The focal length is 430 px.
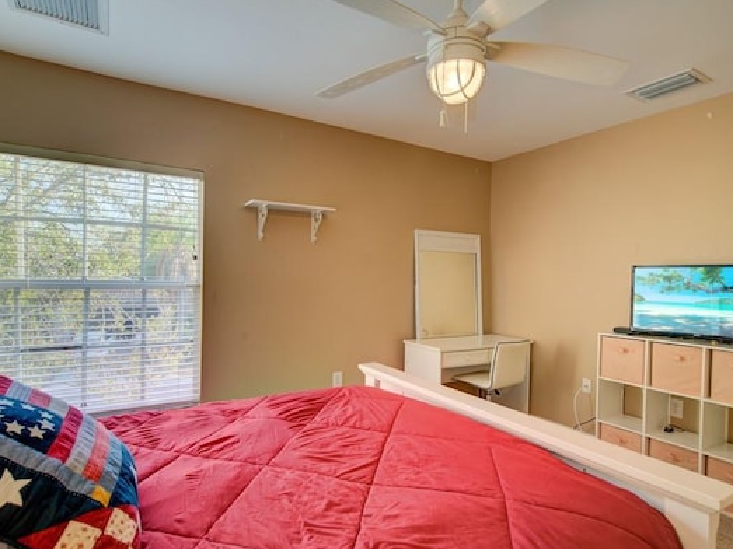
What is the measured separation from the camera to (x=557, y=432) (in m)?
1.43

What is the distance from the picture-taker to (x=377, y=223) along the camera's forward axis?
3.65 metres

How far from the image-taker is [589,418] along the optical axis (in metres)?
3.48

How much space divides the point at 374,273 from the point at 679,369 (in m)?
2.19

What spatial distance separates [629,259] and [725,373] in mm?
1058

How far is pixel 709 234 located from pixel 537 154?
1540 millimetres

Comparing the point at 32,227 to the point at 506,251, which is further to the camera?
the point at 506,251

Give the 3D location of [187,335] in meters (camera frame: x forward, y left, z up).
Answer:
(2.85, 1.19, -0.41)

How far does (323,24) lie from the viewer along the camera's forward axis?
2.07 m

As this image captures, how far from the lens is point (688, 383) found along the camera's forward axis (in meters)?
2.55

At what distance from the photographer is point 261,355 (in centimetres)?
309

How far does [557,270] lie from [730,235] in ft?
4.02

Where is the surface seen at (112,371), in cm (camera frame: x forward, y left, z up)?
(261, 155, -60)

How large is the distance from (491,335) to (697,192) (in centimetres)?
200

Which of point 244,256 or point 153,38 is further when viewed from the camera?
point 244,256

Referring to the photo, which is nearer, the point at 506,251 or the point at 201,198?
the point at 201,198

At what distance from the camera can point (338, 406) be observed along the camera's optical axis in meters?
1.80

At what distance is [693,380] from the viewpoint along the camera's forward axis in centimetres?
254

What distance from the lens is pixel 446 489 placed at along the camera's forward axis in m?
1.13

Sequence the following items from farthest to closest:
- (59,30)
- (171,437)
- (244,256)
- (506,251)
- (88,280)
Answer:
(506,251)
(244,256)
(88,280)
(59,30)
(171,437)

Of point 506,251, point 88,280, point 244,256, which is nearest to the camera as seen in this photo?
point 88,280

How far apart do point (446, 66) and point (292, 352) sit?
2264 millimetres

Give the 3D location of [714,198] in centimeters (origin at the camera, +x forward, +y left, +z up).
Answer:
(279, -226, 50)
